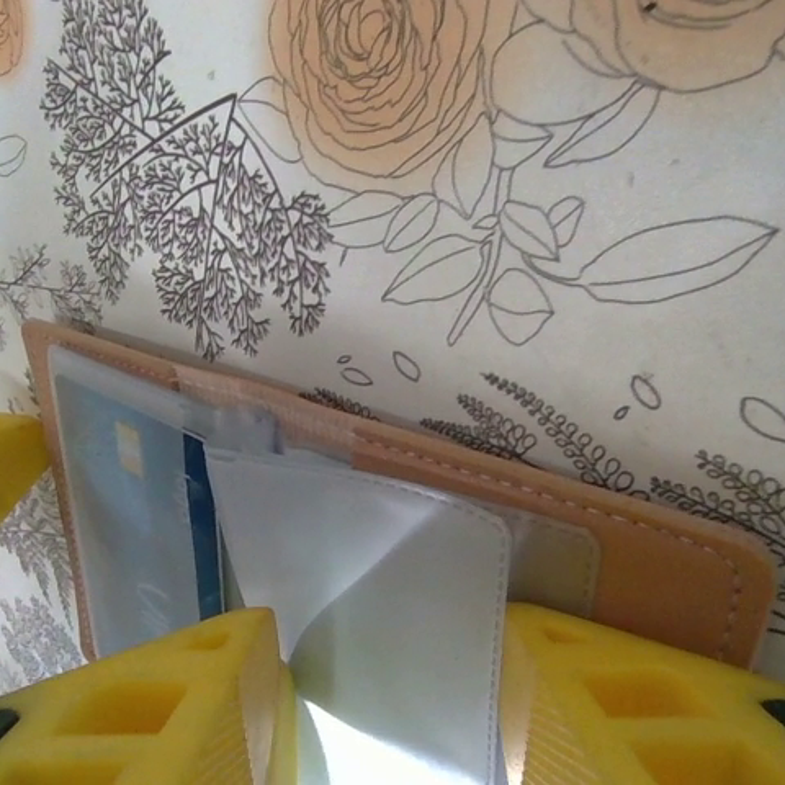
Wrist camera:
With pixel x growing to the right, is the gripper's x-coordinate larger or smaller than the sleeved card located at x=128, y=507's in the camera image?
larger
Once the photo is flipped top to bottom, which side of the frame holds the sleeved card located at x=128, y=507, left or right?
left
